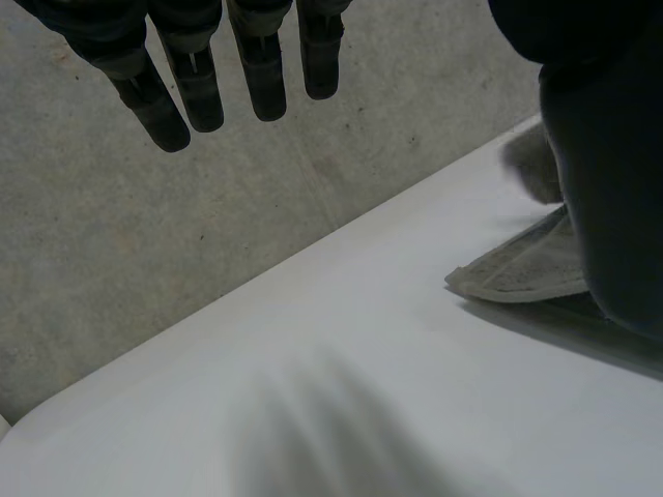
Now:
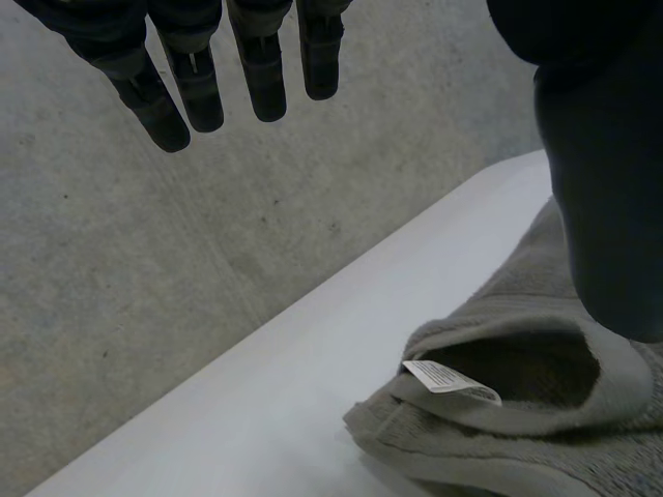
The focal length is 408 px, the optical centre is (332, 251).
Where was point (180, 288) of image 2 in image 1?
[268, 184]
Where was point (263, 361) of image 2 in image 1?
[347, 252]
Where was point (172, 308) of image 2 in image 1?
[260, 202]
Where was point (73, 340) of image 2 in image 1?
[176, 221]
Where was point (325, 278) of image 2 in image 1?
[401, 189]
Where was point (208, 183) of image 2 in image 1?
[299, 85]
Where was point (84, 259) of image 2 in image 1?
[187, 148]
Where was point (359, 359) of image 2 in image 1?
[449, 246]
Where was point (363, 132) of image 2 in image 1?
[452, 43]
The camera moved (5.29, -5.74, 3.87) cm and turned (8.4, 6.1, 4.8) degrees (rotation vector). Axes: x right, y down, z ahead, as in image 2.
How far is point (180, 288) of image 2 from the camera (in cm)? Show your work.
Match in image 1: (268, 184)
Lens distortion: small
Corrected for the turn = (268, 184) rotated by (-8.4, -6.1, -4.8) degrees = (221, 251)
Disparity in x = 221 − 180 = 41 px
Pixels from centre = 221 − 332 = -111 px
Depth = (focal length × move right − pixels from centre × move ahead) / disparity = (408 × 5.29 − (-111) × 3.87) / 41 = (2158.32 − (-429.57)) / 41 = 2587.89 / 41 = 63.1 cm
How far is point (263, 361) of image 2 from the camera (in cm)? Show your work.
Match in image 1: (347, 252)
Lens distortion: small
Corrected for the turn = (347, 252) rotated by (-8.4, -6.1, -4.8) degrees = (306, 313)
Disparity in y = 313 − 361 = -48 px
Pixels from centre = 313 − 251 = 62 px
Depth = (focal length × move down − pixels from centre × move ahead) / disparity = (408 × (-5.74) − 62 × 3.87) / (-48) = (-2341.92 − 239.94) / (-48) = -2581.86 / (-48) = 53.8 cm
